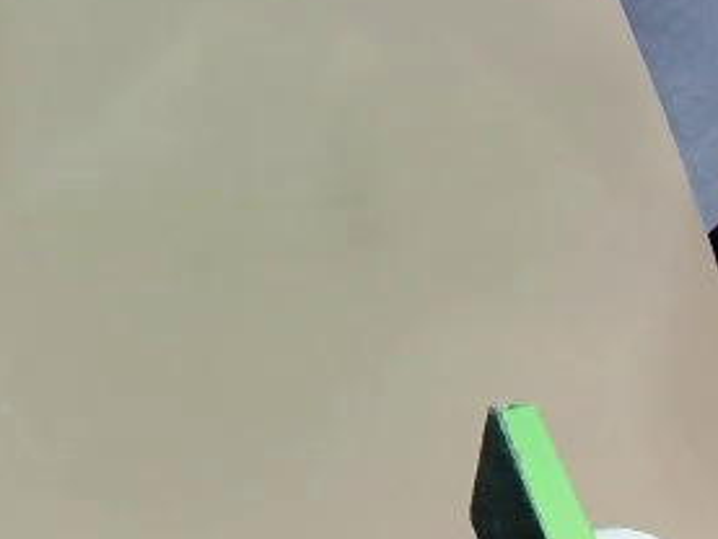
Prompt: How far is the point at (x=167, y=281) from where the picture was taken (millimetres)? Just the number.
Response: 595

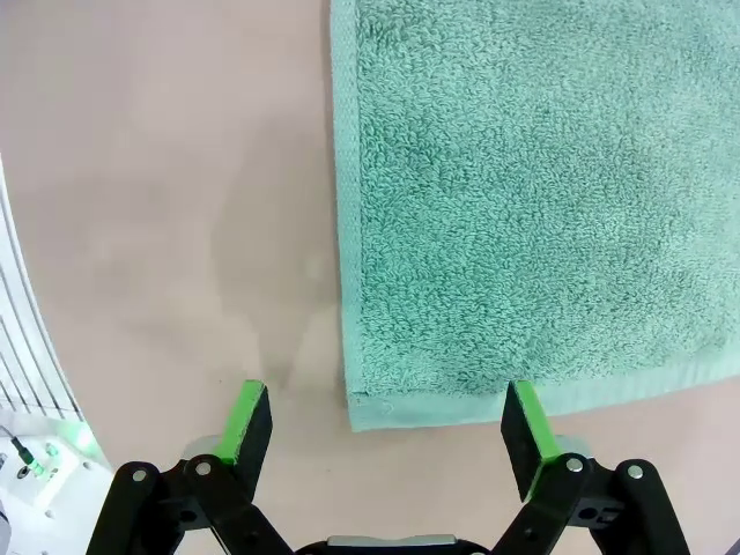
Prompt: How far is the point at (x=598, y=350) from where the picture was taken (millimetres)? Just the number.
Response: 152

